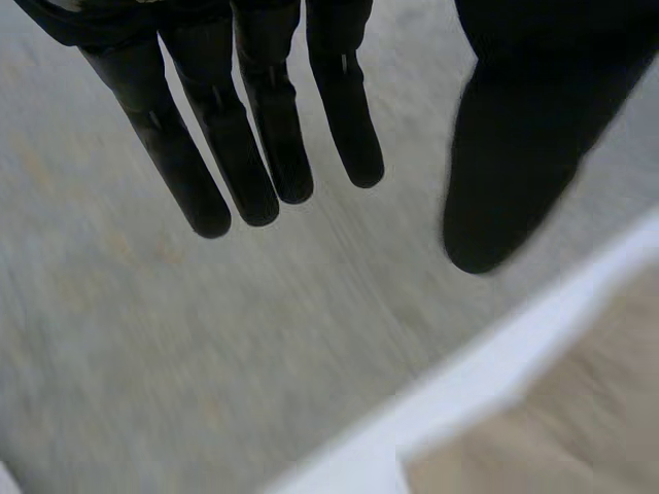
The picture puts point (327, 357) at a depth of 655 mm.
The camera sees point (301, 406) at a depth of 641 mm.
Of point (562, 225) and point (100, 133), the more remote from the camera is point (562, 225).
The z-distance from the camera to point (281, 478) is 624 mm.
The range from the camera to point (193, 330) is 609 mm.
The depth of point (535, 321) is 653 mm.
